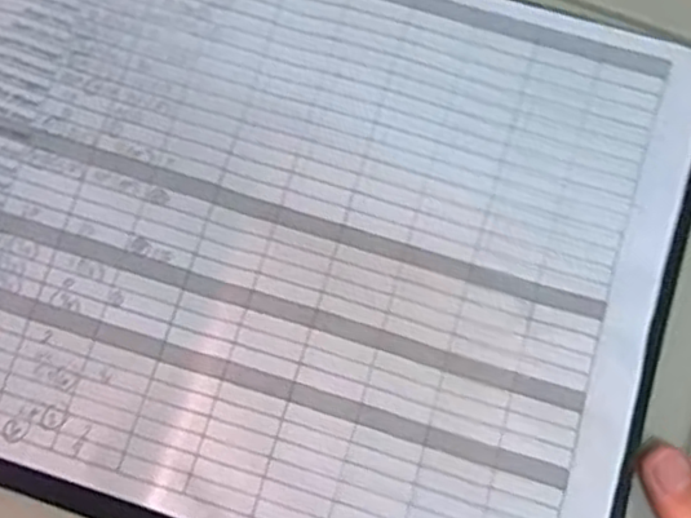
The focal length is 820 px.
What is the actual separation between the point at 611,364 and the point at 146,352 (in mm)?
159

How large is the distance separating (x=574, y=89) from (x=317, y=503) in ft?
0.57

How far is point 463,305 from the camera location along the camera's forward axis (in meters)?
0.29

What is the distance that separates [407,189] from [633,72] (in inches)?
3.63

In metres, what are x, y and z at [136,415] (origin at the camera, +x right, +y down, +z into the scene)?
(-0.071, 0.053, 0.272)

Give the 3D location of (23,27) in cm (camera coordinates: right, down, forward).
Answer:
(-11.9, -8.6, 29.4)

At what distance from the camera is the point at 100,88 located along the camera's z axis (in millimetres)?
295

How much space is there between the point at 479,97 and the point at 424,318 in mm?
85

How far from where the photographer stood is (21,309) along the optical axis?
10.93 inches

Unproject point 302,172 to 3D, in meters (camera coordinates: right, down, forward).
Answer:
(-0.016, -0.032, 0.298)

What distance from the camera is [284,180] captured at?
29.7cm

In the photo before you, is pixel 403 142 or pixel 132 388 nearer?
pixel 132 388

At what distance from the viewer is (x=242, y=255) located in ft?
0.95

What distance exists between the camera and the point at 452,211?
299mm

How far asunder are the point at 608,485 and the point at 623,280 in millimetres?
70

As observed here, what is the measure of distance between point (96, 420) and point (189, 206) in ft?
0.27

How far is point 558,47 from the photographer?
0.31 meters

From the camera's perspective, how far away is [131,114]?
294 millimetres

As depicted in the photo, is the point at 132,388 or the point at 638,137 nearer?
the point at 132,388

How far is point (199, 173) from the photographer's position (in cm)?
29.5
